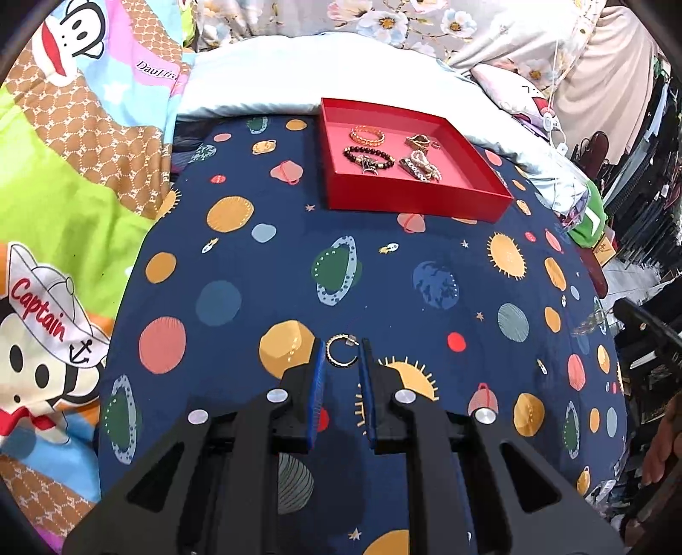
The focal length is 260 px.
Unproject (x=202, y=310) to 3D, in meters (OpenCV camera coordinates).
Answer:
(-0.115, 0.027, 0.195)

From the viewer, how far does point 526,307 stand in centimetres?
25.2

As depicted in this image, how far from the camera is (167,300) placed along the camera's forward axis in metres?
0.192

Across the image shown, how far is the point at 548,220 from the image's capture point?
37.9 cm

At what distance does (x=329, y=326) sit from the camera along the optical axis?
207 millimetres

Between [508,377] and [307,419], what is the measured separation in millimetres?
222

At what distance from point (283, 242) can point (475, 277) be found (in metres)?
0.205

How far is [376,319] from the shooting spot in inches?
8.58

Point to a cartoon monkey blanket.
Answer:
(64, 171)

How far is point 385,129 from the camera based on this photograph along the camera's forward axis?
0.415 meters

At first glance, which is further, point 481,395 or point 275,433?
point 481,395

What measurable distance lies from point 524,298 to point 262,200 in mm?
327

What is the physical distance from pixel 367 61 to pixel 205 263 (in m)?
0.883

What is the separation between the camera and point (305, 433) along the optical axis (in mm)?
68

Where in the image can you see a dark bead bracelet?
[368, 155]

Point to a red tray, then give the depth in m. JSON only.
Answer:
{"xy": [420, 201], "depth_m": 0.278}

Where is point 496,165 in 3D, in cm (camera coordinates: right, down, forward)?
(32.4, -23.4, 44.0)

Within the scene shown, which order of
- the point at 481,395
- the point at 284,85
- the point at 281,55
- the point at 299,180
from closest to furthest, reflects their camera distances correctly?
1. the point at 481,395
2. the point at 299,180
3. the point at 284,85
4. the point at 281,55

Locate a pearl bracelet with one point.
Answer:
[423,164]

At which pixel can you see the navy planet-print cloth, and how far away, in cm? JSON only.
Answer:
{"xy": [264, 273], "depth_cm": 22.4}

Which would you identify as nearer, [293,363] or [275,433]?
[275,433]

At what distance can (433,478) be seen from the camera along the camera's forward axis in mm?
46

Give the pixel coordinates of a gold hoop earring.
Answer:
(341, 352)
